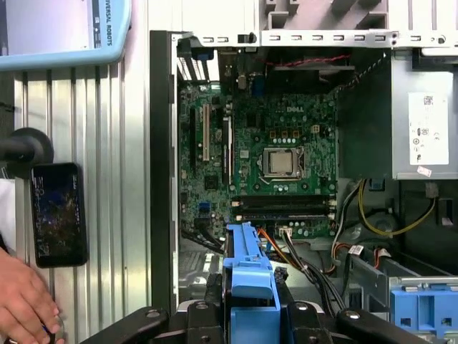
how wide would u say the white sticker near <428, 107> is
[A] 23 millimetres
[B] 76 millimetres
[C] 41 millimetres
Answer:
C
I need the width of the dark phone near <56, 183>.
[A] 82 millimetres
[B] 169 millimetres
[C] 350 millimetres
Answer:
A
